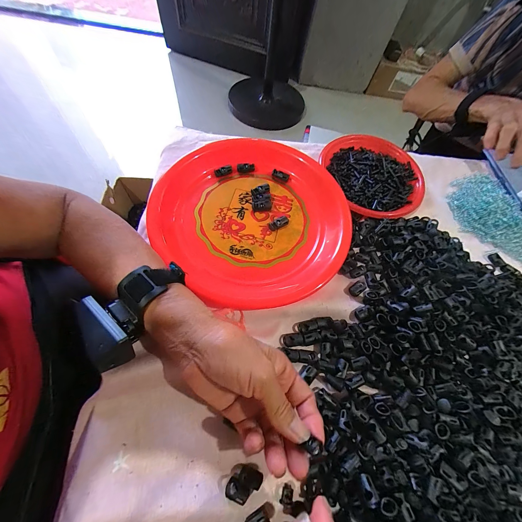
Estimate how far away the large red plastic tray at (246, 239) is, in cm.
31.5
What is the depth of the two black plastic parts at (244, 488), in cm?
20.2
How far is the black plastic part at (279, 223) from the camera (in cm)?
31.8
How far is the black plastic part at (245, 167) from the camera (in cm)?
35.5
